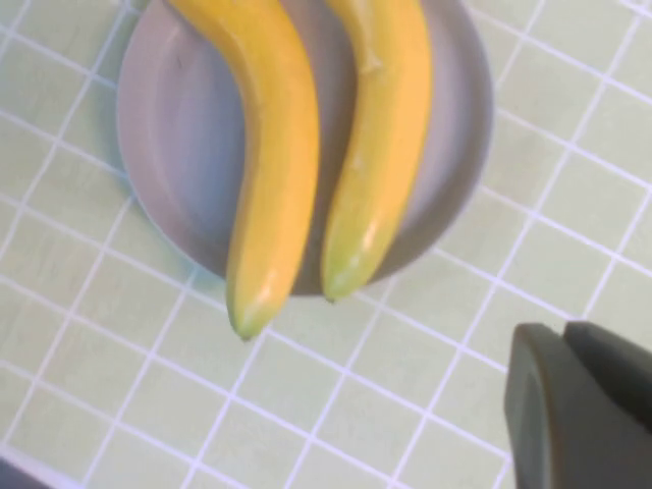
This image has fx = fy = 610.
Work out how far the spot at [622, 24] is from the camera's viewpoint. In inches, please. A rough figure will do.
14 inches
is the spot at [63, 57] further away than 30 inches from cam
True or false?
false
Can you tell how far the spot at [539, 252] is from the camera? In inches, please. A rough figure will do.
14 inches
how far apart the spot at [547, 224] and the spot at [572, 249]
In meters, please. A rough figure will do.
0.02 meters
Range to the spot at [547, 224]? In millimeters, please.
358 millimeters
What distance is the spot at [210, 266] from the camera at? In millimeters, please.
338 millimeters
